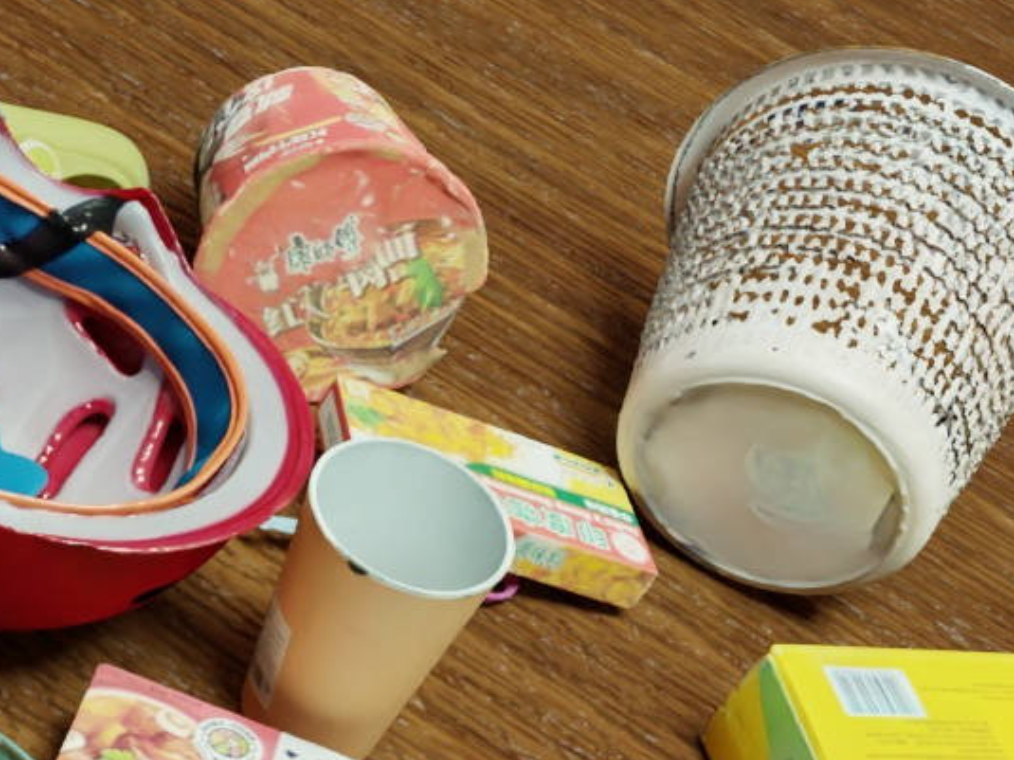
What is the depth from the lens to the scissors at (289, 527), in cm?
77.5
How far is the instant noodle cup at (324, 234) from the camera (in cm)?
82.6
